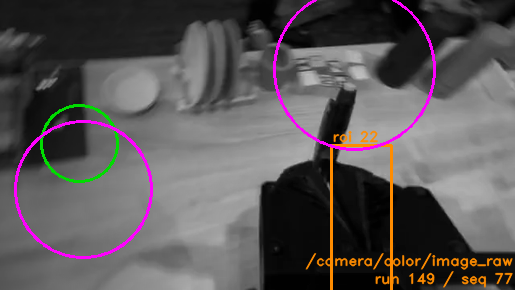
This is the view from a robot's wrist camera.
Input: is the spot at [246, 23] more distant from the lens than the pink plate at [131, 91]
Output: Yes
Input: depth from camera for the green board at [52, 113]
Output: Approximately 42 cm
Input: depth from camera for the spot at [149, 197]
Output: Approximately 41 cm
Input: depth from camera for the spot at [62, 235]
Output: Approximately 37 cm
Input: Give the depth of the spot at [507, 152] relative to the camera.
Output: Approximately 57 cm
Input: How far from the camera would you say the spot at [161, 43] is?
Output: Approximately 159 cm
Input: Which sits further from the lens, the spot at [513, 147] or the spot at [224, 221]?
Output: The spot at [513, 147]
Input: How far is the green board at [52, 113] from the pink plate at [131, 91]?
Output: Approximately 11 cm
